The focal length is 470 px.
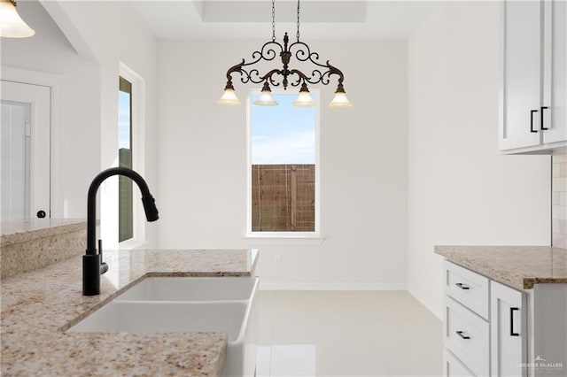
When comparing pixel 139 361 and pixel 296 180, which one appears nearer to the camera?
pixel 139 361

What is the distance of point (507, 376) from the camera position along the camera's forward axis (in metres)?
1.84

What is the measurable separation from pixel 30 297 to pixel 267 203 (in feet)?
14.7

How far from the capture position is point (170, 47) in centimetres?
561

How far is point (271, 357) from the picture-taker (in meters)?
3.41

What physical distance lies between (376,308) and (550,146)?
9.97 ft

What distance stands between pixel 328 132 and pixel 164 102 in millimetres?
1979

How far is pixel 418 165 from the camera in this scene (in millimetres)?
5156

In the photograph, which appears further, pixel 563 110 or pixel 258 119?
pixel 258 119

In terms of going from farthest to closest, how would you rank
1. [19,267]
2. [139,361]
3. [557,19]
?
1. [557,19]
2. [19,267]
3. [139,361]

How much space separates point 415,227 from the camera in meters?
5.31

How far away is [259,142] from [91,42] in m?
2.52

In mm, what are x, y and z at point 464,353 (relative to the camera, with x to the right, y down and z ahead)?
(841, 767, 2197)

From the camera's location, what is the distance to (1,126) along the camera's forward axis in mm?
3590

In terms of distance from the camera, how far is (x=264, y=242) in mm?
5656

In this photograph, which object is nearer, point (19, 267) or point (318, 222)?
point (19, 267)

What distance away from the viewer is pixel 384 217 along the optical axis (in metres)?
5.61

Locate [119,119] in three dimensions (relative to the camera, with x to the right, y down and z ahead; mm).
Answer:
(-1583, -670, 4559)

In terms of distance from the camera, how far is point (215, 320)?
1522 mm

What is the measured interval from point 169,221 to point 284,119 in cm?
185

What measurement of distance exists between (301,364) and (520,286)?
77.5 inches

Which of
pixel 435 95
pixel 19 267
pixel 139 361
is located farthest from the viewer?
pixel 435 95

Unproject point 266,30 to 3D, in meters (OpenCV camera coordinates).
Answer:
(-0.19, -1.78, 5.32)
